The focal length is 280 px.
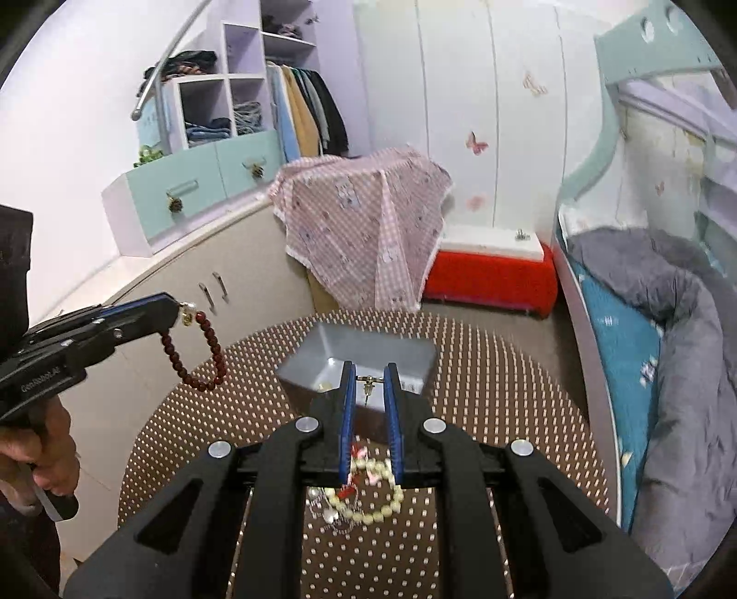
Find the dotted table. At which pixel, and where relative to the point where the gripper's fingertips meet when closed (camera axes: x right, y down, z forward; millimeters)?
(507, 415), offset (151, 88, 136)

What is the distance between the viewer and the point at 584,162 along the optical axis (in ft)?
3.501

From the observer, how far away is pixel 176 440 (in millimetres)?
267

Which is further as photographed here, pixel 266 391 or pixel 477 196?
pixel 477 196

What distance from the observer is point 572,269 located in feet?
3.392

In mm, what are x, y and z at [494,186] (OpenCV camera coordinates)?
(713, -641, 1401)

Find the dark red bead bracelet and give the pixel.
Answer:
(198, 355)

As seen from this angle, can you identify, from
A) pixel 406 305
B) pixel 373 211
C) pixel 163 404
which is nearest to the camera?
pixel 163 404

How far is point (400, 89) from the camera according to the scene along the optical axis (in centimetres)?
126.3

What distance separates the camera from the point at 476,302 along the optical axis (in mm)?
1462

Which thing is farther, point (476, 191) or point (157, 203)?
point (476, 191)

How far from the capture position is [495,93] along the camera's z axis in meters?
1.091

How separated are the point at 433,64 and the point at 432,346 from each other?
158.4 centimetres

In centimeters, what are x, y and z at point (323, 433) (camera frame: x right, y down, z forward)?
(-1.3, 3.9, 7.6)

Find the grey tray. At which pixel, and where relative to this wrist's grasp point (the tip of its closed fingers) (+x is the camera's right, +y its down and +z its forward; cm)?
(406, 353), offset (4.1, 2.1, 17.6)

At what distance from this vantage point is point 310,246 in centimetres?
118.6

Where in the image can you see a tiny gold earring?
(369, 383)

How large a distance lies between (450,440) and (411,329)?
1.093ft

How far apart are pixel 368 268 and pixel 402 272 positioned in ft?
0.492

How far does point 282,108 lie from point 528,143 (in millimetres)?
1254

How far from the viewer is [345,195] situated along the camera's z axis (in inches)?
39.30
